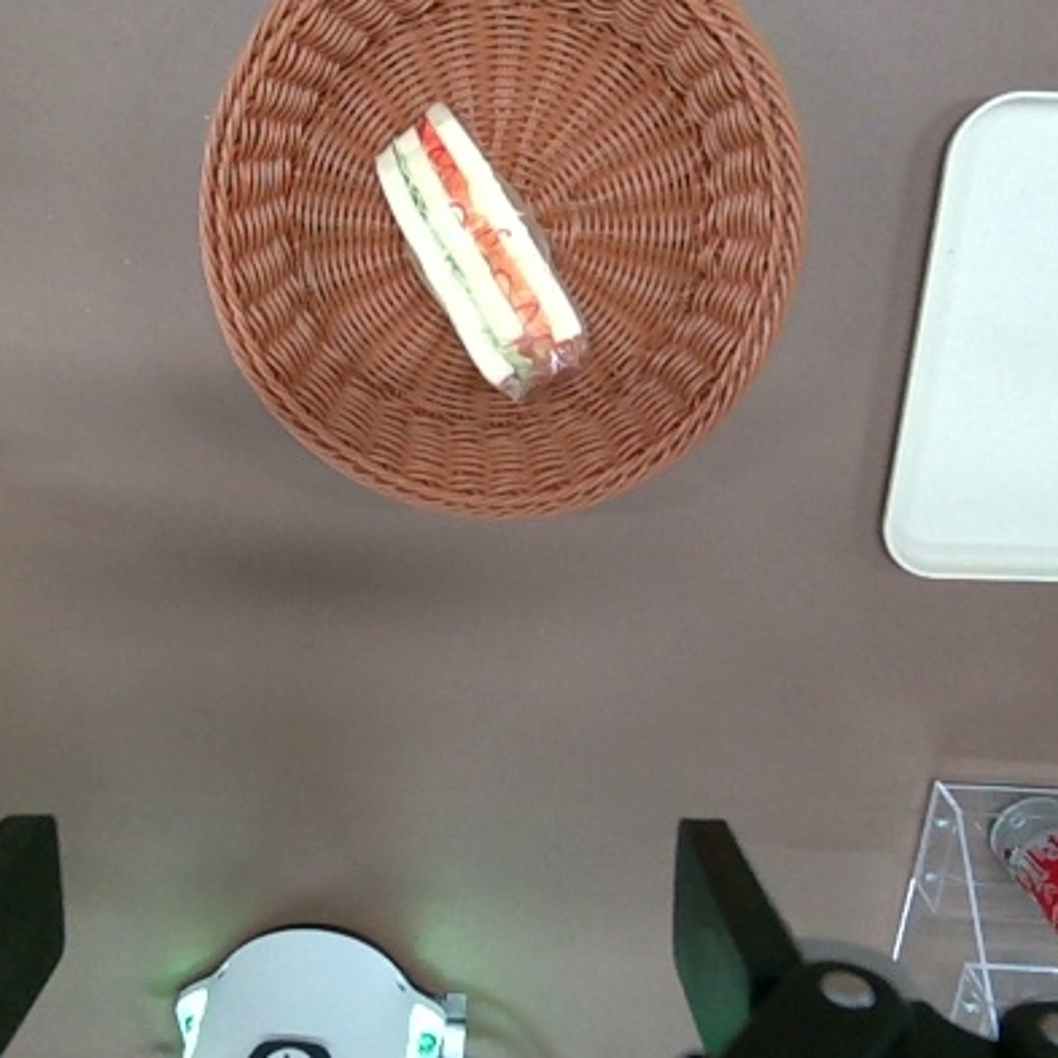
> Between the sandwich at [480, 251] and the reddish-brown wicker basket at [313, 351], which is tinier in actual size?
the sandwich
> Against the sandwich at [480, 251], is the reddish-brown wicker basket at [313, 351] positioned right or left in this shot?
left
